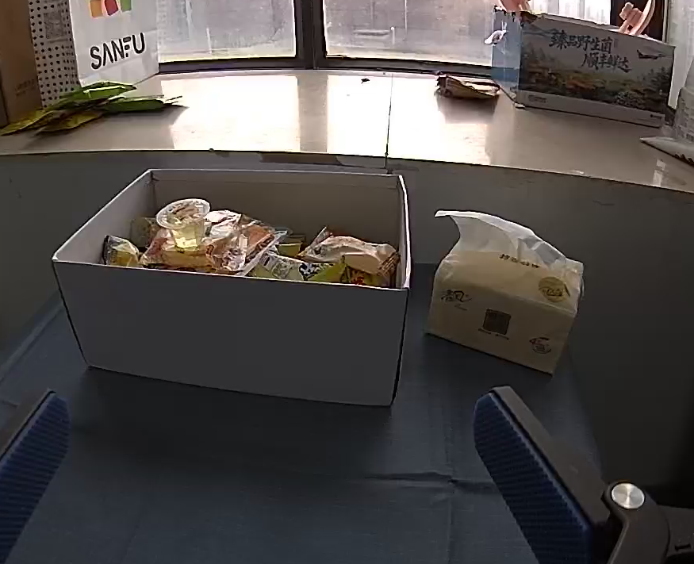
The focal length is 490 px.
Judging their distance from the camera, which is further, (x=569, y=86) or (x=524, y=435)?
(x=569, y=86)

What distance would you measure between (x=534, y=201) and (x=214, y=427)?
16.24 inches

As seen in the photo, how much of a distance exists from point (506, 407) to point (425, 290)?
1.448ft

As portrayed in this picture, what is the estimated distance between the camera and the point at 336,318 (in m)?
0.35

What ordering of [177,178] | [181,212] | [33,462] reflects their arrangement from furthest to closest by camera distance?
[177,178] > [181,212] > [33,462]

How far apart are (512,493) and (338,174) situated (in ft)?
1.45

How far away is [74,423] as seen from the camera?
1.180ft

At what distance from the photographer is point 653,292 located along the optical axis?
569mm

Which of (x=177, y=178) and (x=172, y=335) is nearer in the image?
(x=172, y=335)

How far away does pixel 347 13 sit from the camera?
37.31 inches

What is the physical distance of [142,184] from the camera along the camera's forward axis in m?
0.50

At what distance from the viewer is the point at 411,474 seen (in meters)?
0.35

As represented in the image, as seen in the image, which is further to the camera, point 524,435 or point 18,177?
point 18,177

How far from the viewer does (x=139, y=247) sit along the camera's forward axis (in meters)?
0.49

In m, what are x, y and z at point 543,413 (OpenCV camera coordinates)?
(0.175, 0.115, 0.393)

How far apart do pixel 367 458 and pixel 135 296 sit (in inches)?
8.70

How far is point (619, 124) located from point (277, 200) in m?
0.62

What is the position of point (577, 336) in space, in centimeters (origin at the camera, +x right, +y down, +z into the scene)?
(31.9, 7.7, 61.8)

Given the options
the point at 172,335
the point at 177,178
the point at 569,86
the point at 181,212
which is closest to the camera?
the point at 172,335

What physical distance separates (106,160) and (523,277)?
0.51m

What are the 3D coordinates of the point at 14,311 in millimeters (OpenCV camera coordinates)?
(-605, 63, 747)

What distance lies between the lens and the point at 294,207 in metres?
0.53

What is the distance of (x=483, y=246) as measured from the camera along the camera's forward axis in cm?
44.7
